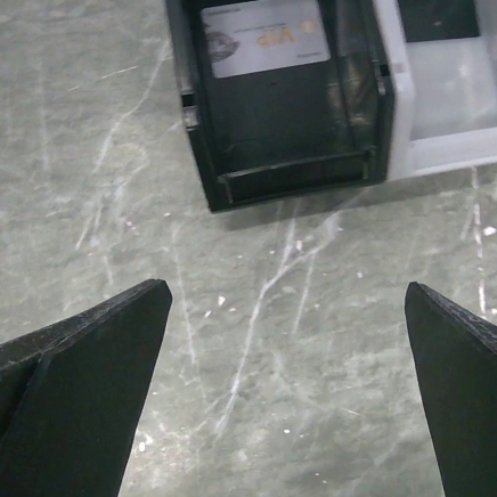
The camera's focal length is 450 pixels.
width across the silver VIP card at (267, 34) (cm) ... 5.3
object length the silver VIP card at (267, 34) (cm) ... 8.6
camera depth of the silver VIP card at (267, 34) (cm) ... 32.8
